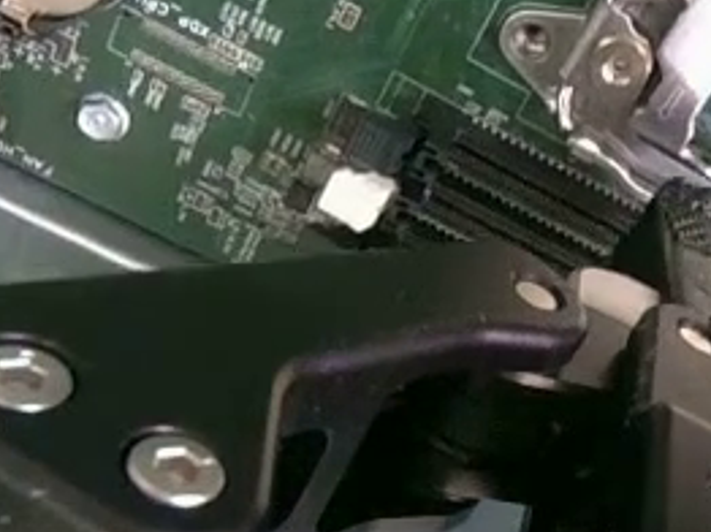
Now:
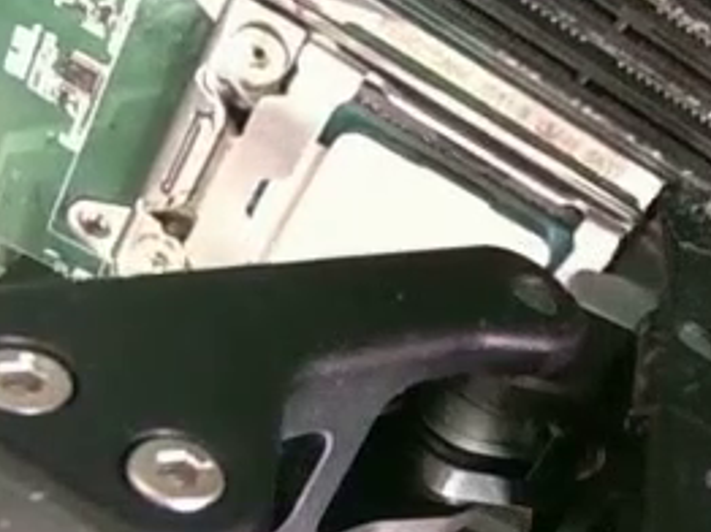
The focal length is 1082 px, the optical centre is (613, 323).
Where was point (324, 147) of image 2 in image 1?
out of view
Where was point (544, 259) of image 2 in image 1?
out of view
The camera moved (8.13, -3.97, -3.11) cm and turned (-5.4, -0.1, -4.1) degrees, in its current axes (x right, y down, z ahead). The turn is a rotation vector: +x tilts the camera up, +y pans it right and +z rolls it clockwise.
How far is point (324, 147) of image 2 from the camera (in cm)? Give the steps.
In image 1: out of view, so can't triangulate
Depth ≈ 16.5 cm
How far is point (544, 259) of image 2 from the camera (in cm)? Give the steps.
In image 1: out of view, so can't triangulate
Depth ≈ 17.3 cm
